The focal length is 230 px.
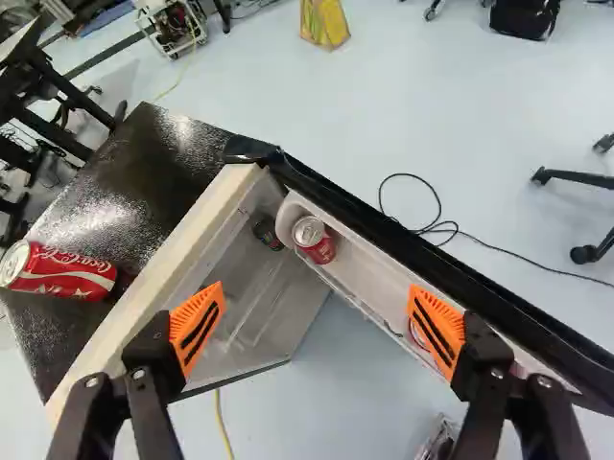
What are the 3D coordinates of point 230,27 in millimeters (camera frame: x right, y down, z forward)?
(-865, -2143, 2281)

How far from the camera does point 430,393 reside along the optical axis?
81.9 cm

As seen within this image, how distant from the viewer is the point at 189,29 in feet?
6.979

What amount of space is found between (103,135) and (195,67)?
1063 millimetres

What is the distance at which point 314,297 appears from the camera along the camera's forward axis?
37.86 inches

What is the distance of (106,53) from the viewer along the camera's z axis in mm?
2933

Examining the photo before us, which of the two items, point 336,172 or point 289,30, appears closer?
point 336,172

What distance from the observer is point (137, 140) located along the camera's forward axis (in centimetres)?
45.1

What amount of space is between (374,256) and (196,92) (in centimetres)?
241.1

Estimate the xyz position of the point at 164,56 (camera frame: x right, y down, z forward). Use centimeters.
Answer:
(-163.2, -196.8, 241.8)

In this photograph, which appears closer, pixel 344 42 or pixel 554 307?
pixel 554 307

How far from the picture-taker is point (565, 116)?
109.1cm

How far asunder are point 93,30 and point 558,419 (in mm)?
6115

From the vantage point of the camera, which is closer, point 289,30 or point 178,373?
point 178,373

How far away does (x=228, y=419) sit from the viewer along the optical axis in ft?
3.055

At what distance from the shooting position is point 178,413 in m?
0.986

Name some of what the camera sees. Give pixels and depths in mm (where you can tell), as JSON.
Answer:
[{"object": "dark can", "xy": [266, 233]}, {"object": "door rack", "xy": [359, 279], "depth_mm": 382}, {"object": "red can", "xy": [62, 271], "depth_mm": 288}]

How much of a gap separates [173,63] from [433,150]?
8.841ft
